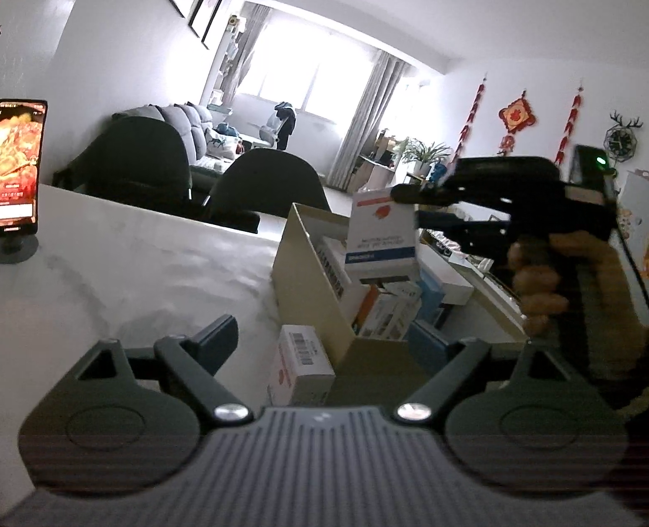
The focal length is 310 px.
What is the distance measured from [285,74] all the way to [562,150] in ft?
12.70

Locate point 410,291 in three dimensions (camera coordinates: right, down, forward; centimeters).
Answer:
(10.2, 3.3, 36.2)

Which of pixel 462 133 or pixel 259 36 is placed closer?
pixel 462 133

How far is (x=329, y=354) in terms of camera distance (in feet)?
0.77

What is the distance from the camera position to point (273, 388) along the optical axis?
25.1 centimetres

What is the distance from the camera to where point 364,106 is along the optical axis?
4.38m

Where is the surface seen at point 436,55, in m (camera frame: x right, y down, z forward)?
(1.510, -2.752, 3.302)

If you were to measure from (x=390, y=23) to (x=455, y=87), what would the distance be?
1.16m

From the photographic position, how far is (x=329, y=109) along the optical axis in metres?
4.47

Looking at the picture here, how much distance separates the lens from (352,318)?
37.7 centimetres

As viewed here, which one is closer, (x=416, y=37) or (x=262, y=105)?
(x=416, y=37)

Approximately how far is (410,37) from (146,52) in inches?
134.65

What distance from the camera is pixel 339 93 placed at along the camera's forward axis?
14.320 feet

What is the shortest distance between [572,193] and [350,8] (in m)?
4.07

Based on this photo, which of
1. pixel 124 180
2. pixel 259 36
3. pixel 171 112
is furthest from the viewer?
pixel 259 36

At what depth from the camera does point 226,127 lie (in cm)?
293.4

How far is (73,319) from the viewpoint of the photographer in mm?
233

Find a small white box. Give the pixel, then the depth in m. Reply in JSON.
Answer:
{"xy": [300, 367], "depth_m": 0.201}
